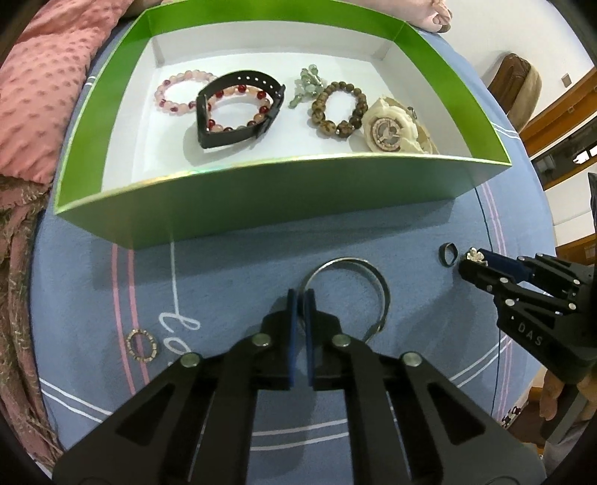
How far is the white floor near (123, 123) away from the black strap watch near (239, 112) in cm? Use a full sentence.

The distance from the white floor near (123, 123) to the black strap watch near (239, 112) is 9.1 cm.

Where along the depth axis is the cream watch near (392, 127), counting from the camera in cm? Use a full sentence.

From the lens, the cream watch near (392, 127) is about 14.2 cm away.

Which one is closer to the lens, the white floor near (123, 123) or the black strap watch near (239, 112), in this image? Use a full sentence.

Of the black strap watch near (239, 112) and the white floor near (123, 123), the one nearer the lens is the white floor.

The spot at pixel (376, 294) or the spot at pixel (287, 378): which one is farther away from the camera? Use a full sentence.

Of the spot at pixel (376, 294) and the spot at pixel (287, 378), the camera is farther from the spot at pixel (376, 294).

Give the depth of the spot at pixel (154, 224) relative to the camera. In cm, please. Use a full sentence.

Looking through the camera, the spot at pixel (154, 224) is about 9.4 cm away.

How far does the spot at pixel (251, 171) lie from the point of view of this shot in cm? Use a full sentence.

From where the picture was taken, the spot at pixel (251, 171) is about 7.3 cm away.

